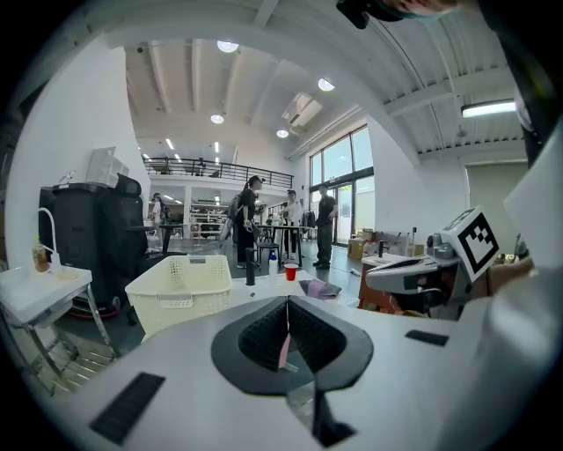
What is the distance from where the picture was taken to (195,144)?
16.777ft

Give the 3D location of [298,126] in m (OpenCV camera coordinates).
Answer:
(0.708, -4.656, 5.143)

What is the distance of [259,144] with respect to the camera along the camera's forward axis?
6.132 meters

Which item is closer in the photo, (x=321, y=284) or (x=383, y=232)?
(x=321, y=284)

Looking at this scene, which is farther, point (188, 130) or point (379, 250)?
point (188, 130)

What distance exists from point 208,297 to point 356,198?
4.904m

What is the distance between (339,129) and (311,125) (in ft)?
5.046

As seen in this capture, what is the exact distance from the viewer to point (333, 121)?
3.751 metres

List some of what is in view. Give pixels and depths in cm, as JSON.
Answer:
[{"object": "basket", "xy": [181, 286], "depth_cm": 47.0}]

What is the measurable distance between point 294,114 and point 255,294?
211.97 inches

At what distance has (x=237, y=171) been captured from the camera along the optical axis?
19.585 ft

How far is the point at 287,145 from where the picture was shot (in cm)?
663.2

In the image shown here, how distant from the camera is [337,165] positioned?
4.765 m

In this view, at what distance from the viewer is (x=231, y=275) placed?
183.6 centimetres

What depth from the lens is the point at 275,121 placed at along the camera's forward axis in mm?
5204

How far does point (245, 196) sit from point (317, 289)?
1811mm

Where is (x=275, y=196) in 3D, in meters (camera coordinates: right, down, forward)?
(-0.378, -1.666, 6.801)

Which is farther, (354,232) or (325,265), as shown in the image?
(354,232)
